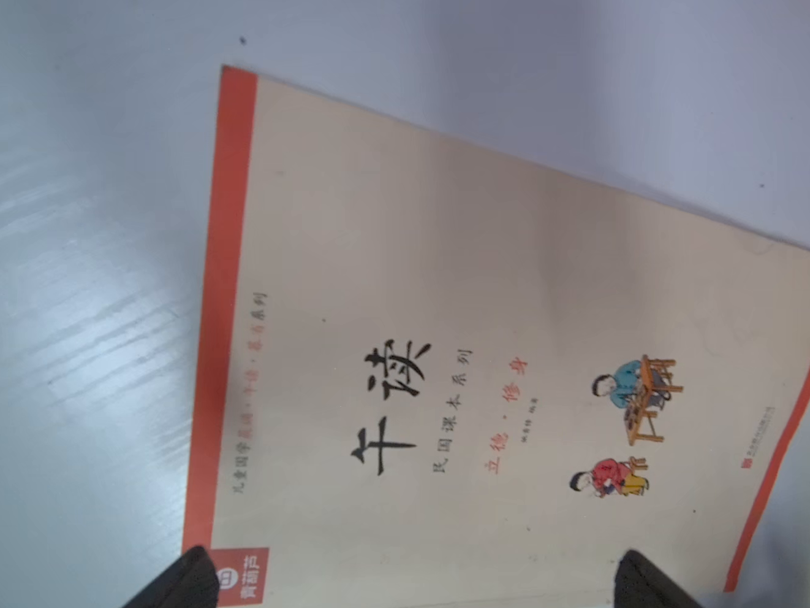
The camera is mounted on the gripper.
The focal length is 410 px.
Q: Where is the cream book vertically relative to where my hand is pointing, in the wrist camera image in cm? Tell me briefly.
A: You need 1.2 cm up.
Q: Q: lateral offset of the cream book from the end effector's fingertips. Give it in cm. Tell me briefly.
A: About 3.4 cm right, I think.
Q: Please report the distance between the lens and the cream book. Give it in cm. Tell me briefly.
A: It's about 14.7 cm away.
